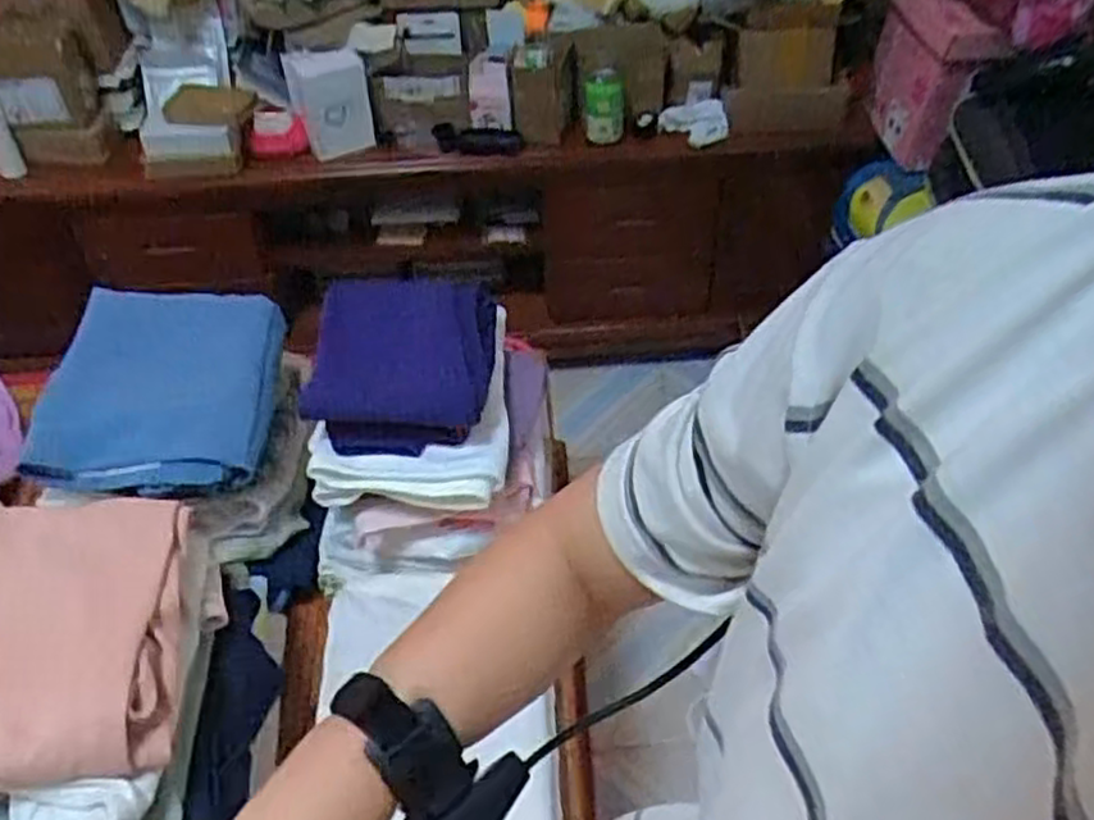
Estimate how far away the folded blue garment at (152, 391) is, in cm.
97.3
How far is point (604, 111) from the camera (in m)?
1.506
